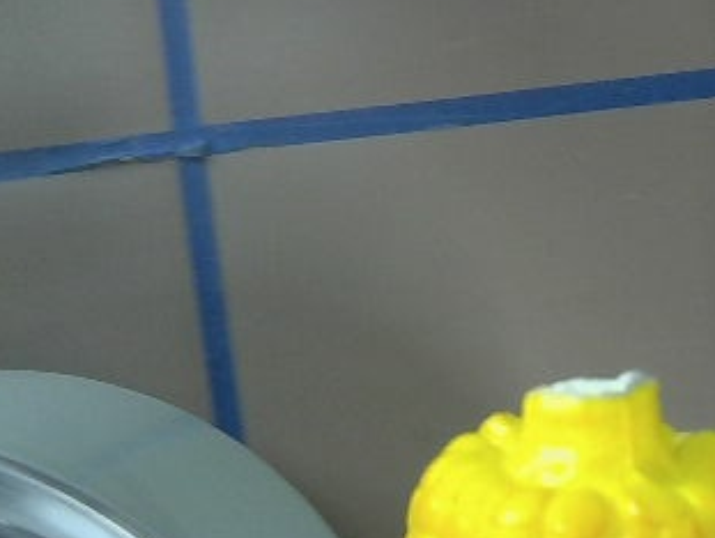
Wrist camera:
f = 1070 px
(1) Find the depth of pixel <479, 17>.
(A) 714 mm (B) 369 mm (C) 2668 mm (D) 1380 mm
Solution: B
(2) how far away is pixel <564, 304> from the camera in this shot
(A) 202 mm (B) 113 mm (C) 645 mm (D) 361 mm
Solution: D
(3) What distance is pixel <626, 113> from the camera at?
(A) 704 mm (B) 1374 mm (C) 2682 mm (D) 361 mm
Solution: D
(4) Give the depth of pixel <49, 318> relative to the camera.
(A) 2347 mm (B) 386 mm (C) 1287 mm (D) 705 mm
Solution: B
(5) Tell me how far into the scene pixel <389, 40> sits, measured from the camera.
(A) 373 mm (B) 117 mm (C) 172 mm (D) 254 mm
Solution: A
